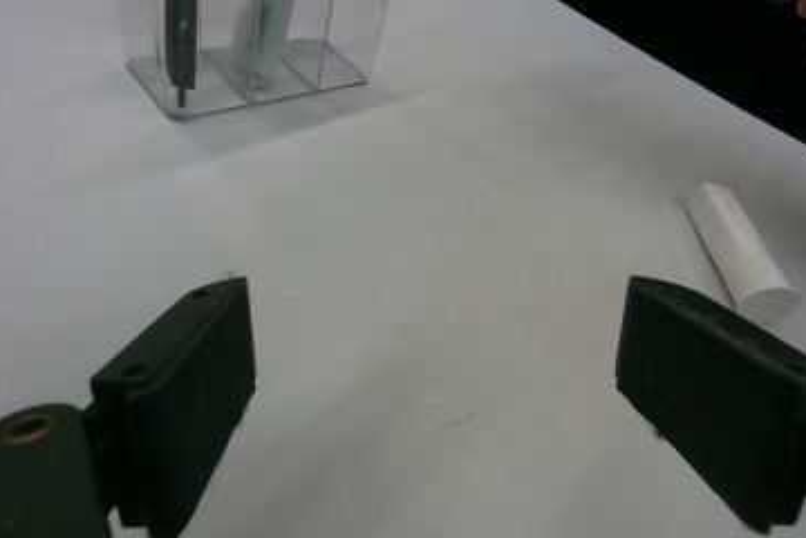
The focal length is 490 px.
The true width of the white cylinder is 26 mm.
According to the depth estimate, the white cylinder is 238 mm from the camera.
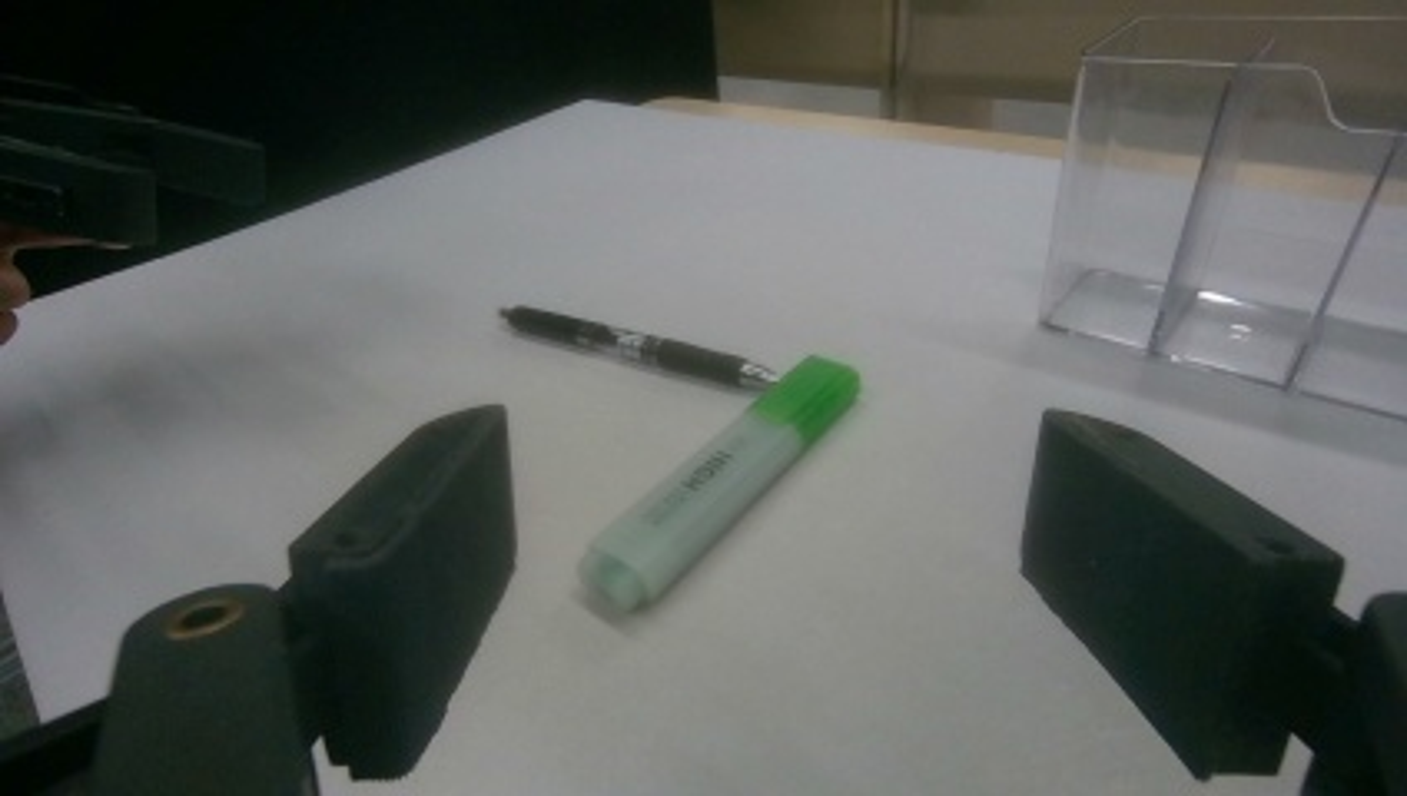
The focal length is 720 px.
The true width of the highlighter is 23 mm.
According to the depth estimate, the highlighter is 200 mm from the camera.
